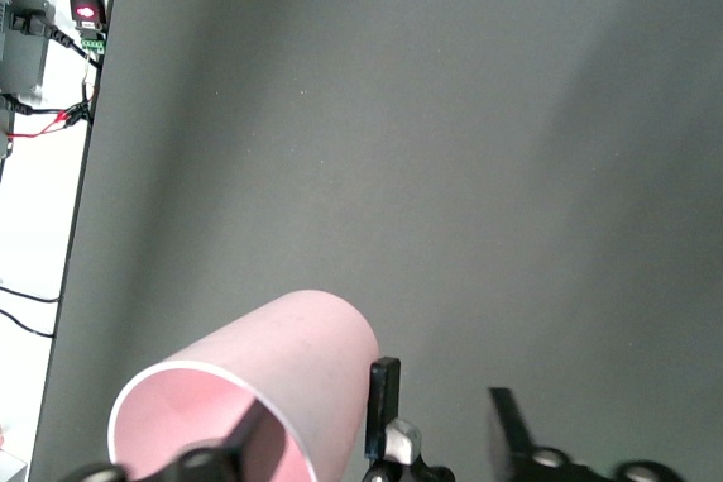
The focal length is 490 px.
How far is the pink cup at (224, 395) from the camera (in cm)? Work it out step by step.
Real span ≈ 7.0 cm
Opposite edges: (149, 368), (353, 443)
Span in pixels = sqrt((353 - 149)^2 + (443 - 368)^2) = 217 px
Distance = focal length * real span / span in pixels = 490 * 7.0 / 217 = 15.8 cm
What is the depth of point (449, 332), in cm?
63.1
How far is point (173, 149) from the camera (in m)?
0.606
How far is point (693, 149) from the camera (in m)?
0.502
